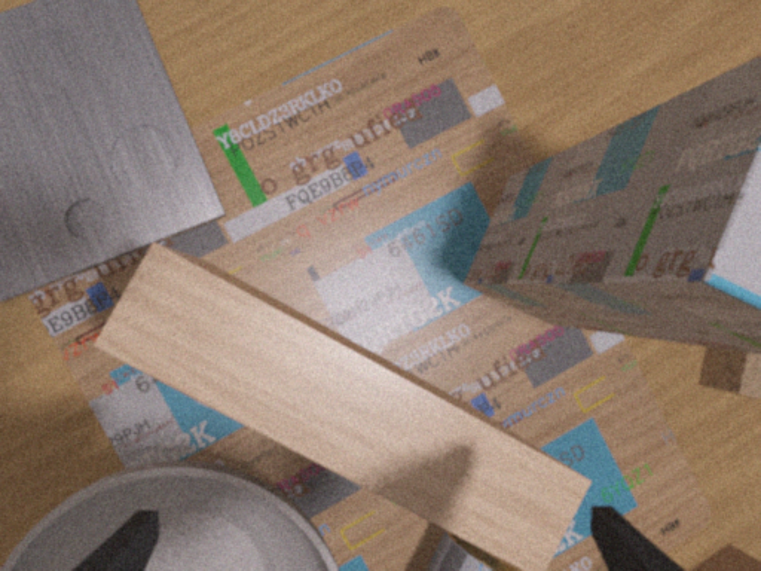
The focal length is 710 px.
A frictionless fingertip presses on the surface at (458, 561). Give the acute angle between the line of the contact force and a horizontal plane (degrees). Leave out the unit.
30
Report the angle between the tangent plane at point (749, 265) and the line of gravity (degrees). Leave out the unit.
90
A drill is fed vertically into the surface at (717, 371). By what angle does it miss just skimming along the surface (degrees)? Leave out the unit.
0
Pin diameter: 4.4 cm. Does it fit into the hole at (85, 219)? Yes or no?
No.
